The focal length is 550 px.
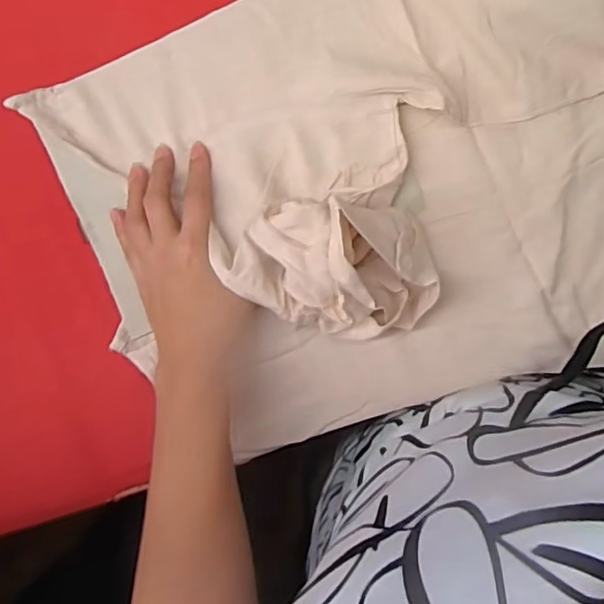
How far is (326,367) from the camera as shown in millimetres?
448

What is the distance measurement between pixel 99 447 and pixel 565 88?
470 mm

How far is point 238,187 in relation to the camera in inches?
16.24

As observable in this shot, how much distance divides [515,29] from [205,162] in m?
0.247

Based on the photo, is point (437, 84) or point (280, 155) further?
point (280, 155)

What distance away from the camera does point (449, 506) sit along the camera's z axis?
276 mm

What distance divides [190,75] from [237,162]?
78mm

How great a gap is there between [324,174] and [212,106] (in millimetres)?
101

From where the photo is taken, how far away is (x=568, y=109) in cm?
37.2

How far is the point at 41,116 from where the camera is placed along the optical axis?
419 millimetres

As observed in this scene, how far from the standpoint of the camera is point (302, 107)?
39.1 cm

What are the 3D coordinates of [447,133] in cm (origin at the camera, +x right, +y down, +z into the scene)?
(11.0, -12.9, 39.0)

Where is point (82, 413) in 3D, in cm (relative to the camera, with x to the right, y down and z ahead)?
(-17.8, 8.5, 49.4)

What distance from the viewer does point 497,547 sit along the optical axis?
0.251m

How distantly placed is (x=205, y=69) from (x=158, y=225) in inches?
4.91

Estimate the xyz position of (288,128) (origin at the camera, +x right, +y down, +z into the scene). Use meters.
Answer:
(-0.010, -0.132, 0.397)

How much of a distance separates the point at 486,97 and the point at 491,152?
41mm

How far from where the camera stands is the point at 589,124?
0.373 metres

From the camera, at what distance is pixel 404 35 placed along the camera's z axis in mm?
371
